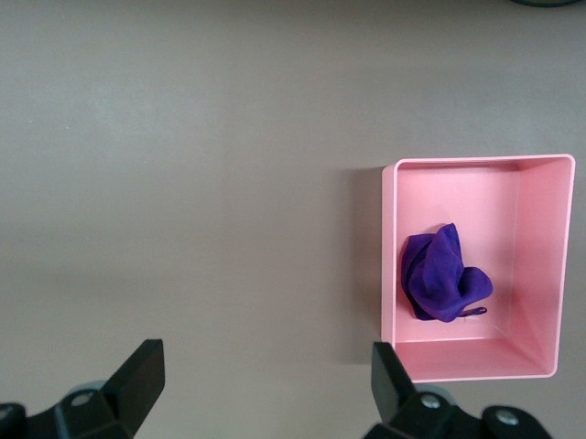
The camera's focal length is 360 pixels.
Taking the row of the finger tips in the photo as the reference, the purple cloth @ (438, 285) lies above it.
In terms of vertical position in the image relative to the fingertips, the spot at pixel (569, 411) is further down.
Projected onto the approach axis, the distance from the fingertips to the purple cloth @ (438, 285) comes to 0.337 metres.
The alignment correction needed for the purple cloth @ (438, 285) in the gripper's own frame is 0.220 metres right and 0.073 metres down.
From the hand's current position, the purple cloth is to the right.
